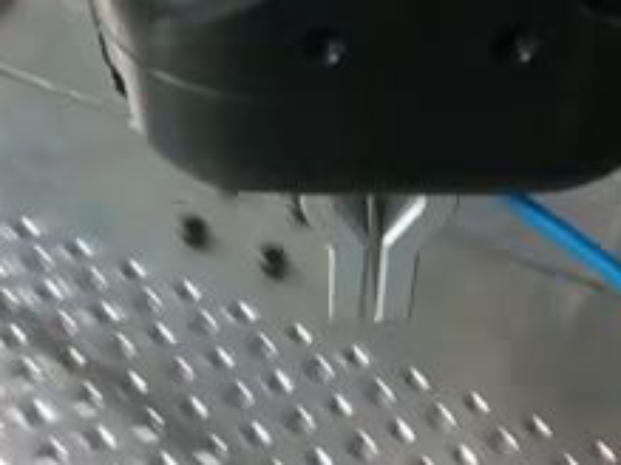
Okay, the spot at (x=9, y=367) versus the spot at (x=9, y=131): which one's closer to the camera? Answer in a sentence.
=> The spot at (x=9, y=367) is closest.
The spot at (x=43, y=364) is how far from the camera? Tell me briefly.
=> About 25.7 centimeters from the camera.
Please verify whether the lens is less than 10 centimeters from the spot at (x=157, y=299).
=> No
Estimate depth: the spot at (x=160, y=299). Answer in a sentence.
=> It's about 28.2 centimeters away.
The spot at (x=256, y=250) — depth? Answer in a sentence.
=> That's 30.5 centimeters.
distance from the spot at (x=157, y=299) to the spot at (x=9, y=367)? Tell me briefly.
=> About 5.1 centimeters apart.
